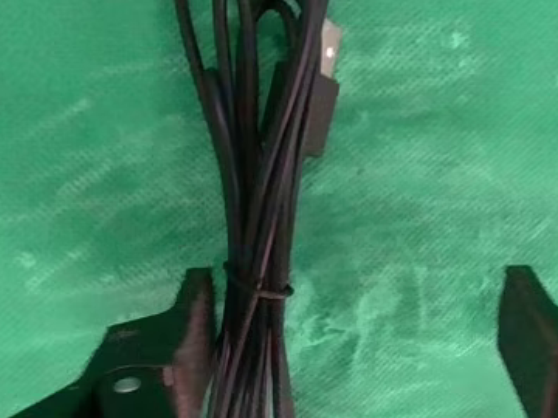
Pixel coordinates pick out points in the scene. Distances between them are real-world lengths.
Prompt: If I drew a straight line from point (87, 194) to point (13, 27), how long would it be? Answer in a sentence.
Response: I get 4.1 centimeters.

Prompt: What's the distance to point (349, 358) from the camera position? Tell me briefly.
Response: Close to 18.3 centimeters.

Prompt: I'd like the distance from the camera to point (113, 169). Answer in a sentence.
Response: I'd say 17.1 centimeters.

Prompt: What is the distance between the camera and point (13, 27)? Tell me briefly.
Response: Somewhere near 16.0 centimeters.

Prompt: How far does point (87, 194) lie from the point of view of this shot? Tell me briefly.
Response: Around 17.2 centimeters.

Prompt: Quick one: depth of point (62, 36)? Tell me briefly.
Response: 16.2 centimeters from the camera.

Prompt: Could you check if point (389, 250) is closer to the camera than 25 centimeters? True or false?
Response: true

